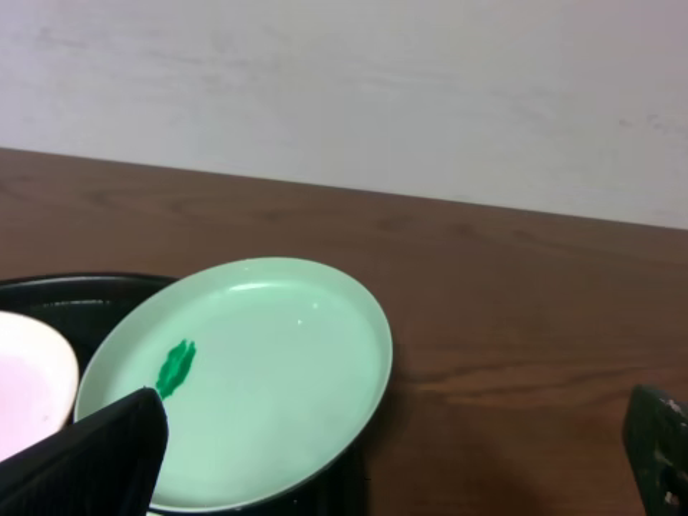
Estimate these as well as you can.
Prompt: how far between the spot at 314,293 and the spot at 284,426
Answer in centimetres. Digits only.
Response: 9.9

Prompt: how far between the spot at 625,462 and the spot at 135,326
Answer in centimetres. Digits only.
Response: 32.3

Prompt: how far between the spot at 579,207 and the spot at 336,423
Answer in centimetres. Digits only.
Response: 44.6

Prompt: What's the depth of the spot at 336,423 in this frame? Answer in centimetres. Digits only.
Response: 26.4

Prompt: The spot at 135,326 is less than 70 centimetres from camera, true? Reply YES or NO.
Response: YES

